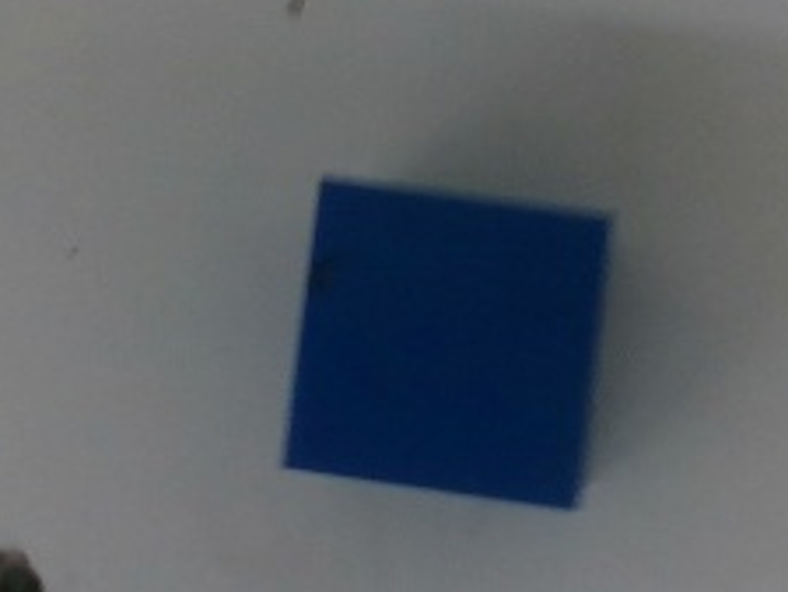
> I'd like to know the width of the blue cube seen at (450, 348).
4.8 cm
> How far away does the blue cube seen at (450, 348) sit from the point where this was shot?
25.4 cm
